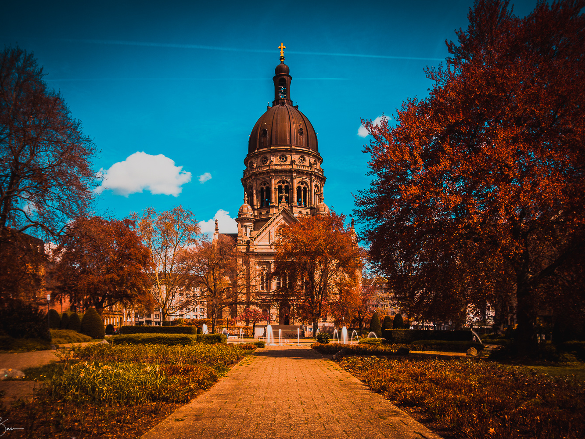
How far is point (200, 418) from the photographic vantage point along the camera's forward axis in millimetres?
7459

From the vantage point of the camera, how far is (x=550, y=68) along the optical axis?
53.2 feet

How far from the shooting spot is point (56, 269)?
23.4 meters

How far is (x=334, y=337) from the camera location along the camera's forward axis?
4002 cm

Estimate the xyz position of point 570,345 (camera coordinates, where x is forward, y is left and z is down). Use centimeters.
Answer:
(1626, -1127, 510)

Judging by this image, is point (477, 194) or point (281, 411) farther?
point (477, 194)

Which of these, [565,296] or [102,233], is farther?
[102,233]

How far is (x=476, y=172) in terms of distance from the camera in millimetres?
15485

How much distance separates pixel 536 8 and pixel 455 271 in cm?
1181

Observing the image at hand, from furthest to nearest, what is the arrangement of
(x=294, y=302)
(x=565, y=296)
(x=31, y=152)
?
(x=294, y=302) → (x=31, y=152) → (x=565, y=296)

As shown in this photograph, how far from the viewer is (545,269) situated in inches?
618

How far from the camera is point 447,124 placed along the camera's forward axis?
16910 mm

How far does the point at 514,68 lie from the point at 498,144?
364 centimetres

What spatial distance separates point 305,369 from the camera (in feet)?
48.2

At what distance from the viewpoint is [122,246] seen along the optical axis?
127 ft

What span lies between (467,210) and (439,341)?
414 inches

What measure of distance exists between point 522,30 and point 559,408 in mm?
15959

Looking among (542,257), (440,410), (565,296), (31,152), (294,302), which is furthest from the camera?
(294,302)

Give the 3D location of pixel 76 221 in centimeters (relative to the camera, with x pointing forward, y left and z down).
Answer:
(1882, 989, 11)

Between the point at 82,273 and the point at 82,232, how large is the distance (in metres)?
21.0

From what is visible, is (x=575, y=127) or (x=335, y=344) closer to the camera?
(x=575, y=127)

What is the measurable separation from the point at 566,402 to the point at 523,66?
44.1 feet

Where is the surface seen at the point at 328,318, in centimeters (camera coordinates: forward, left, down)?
(6062, -539, 1473)
